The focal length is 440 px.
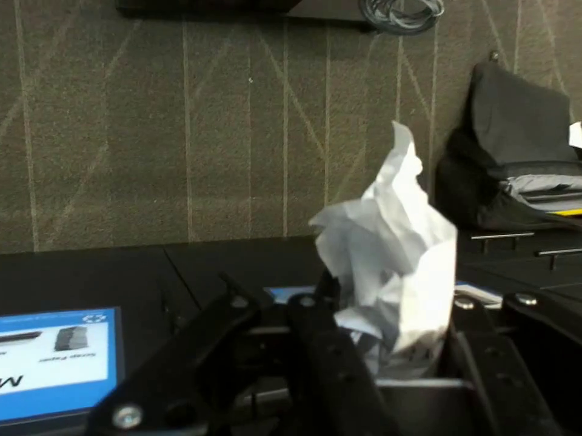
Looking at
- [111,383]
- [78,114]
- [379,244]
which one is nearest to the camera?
[379,244]

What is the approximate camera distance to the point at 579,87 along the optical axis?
1.349 m

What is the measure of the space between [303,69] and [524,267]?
1.987 ft

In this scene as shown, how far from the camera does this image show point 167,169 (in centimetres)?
92.8

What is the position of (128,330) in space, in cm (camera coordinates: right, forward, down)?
(-16.7, 44.8, 11.7)

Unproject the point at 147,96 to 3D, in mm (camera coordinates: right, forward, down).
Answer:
(-294, 893, -248)

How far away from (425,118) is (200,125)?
1.884 feet

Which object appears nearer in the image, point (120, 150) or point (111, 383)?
point (111, 383)

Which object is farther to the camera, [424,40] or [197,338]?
[424,40]

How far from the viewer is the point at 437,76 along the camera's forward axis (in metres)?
1.148

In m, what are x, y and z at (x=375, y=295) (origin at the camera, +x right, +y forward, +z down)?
(0.023, 0.125, 0.022)

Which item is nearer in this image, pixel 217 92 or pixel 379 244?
pixel 379 244

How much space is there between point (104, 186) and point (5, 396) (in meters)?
0.631

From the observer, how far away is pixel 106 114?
871 millimetres

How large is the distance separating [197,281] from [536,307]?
1.812 ft

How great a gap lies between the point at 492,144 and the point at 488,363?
1.134 meters

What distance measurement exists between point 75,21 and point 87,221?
0.387 meters

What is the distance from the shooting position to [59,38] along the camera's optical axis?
32.41 inches

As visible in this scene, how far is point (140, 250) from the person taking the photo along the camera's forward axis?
0.861m

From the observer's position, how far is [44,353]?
390 mm

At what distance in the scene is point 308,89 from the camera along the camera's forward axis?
1.020 m

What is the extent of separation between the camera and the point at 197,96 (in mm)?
930

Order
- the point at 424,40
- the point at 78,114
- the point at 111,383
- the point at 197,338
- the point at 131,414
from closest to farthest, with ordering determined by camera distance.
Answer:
the point at 131,414 → the point at 197,338 → the point at 111,383 → the point at 78,114 → the point at 424,40
